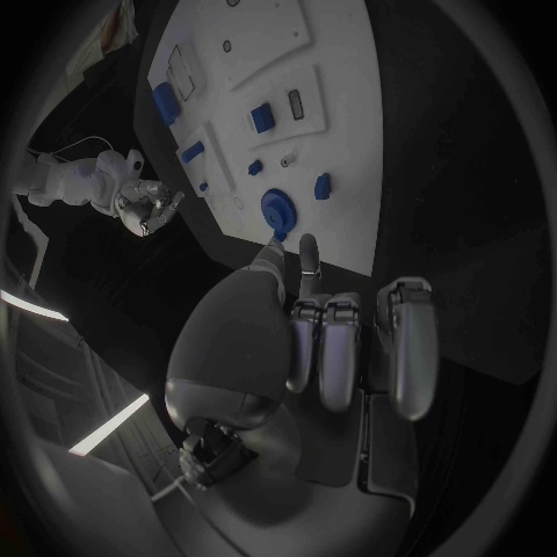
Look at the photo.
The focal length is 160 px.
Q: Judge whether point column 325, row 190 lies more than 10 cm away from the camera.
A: yep
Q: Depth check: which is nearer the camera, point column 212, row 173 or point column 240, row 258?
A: point column 212, row 173
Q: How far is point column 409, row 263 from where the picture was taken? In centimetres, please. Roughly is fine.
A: about 16 cm
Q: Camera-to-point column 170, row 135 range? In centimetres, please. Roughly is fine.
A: about 25 cm
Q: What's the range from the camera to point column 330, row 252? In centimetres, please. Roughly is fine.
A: about 23 cm
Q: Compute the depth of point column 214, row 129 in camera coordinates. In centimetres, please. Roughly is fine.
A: about 19 cm
